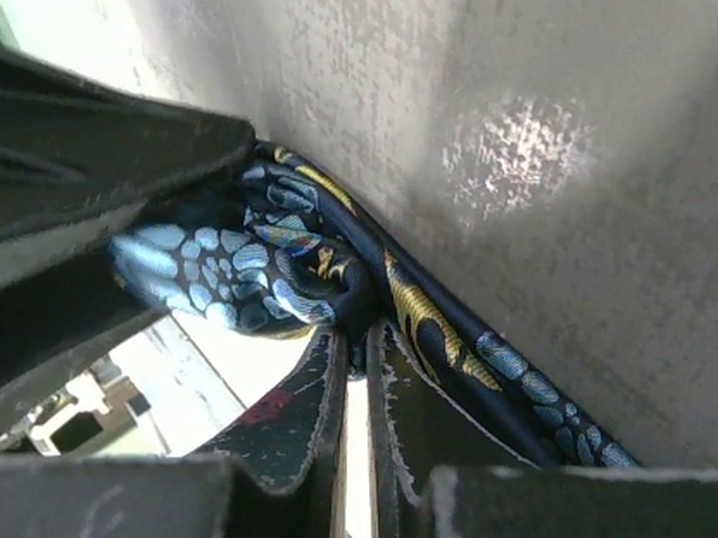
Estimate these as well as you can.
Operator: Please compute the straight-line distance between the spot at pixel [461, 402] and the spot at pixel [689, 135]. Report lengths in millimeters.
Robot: 68 mm
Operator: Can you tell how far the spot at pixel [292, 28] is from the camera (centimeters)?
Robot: 11.9 cm
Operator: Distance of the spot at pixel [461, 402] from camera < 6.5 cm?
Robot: No
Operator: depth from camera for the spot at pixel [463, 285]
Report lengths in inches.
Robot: 4.7 in
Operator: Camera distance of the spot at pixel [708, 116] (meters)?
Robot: 0.065 m
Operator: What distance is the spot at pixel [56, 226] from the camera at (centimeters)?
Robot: 12.3 cm
